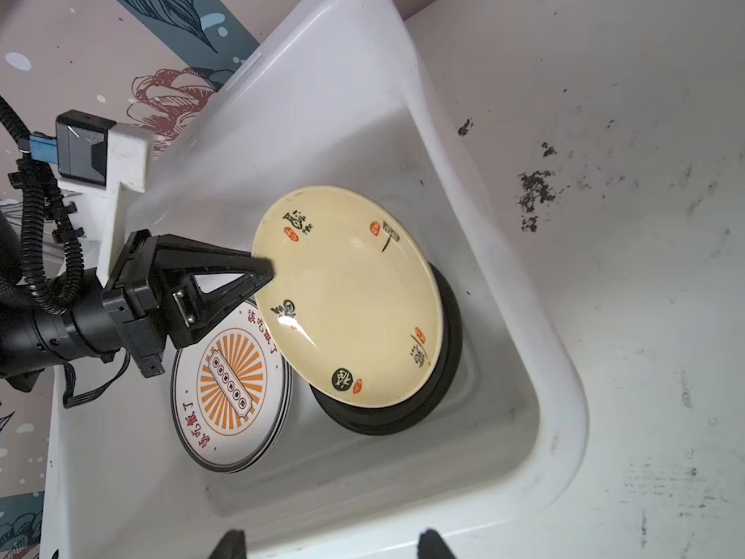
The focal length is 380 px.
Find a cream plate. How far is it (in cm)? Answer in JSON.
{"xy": [349, 304], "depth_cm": 27.3}
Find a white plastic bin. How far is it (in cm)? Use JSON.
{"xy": [326, 111], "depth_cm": 31.2}
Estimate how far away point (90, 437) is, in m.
0.383
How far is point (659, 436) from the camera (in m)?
0.241
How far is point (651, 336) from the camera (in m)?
0.250
